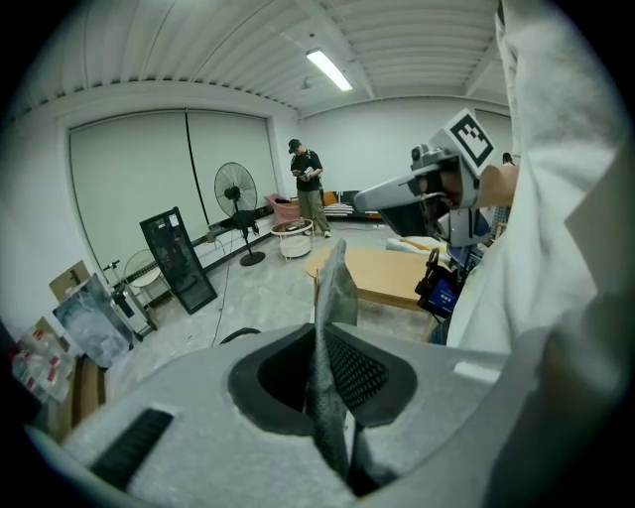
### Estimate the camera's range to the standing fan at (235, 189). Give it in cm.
about 187 centimeters

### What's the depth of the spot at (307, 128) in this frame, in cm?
about 345 centimeters

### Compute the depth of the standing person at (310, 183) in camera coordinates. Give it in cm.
about 244 centimeters

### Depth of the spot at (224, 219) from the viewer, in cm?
about 250 centimeters

